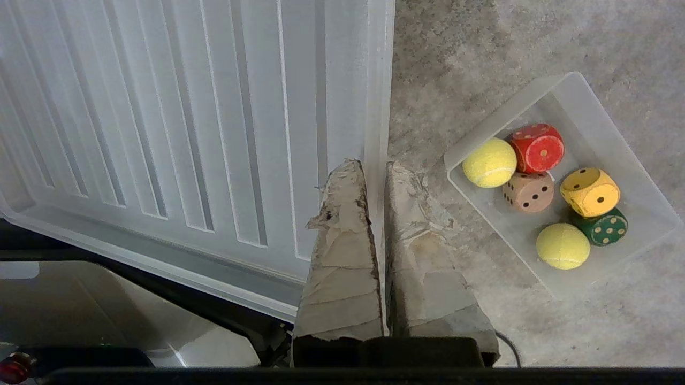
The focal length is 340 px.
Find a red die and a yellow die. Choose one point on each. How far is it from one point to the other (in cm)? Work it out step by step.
Red die: pixel (537, 148), depth ≈ 41.4 cm
Yellow die: pixel (590, 192), depth ≈ 43.2 cm
Difference across the image ≈ 9.6 cm
Depth difference = 43.2 - 41.4 = 1.8 cm
Distance = √(difference across the image² + depth difference²) = √(9.6² + 1.8²) = 9.8 cm
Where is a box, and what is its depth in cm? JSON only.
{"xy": [631, 236], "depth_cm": 45.6}
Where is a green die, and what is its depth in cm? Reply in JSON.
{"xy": [604, 227], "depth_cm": 44.9}
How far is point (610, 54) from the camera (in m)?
0.417
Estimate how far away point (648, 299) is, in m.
0.554
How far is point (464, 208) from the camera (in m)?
0.503
